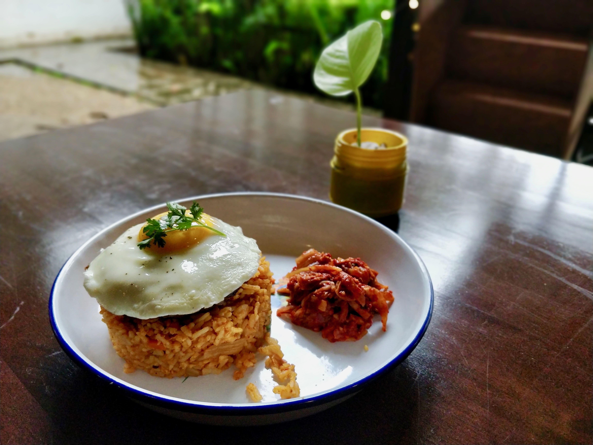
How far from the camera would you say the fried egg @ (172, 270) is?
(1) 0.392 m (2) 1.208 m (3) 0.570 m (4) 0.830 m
1
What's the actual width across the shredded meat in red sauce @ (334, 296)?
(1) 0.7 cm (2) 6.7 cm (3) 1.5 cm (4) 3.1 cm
2
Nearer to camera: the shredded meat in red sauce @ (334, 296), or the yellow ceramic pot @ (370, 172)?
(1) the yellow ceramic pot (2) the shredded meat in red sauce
2
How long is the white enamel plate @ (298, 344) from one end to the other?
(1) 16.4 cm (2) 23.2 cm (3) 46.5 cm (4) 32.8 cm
2
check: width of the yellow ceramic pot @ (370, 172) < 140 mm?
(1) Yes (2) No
1
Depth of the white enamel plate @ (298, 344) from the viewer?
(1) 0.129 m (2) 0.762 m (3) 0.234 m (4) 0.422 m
4
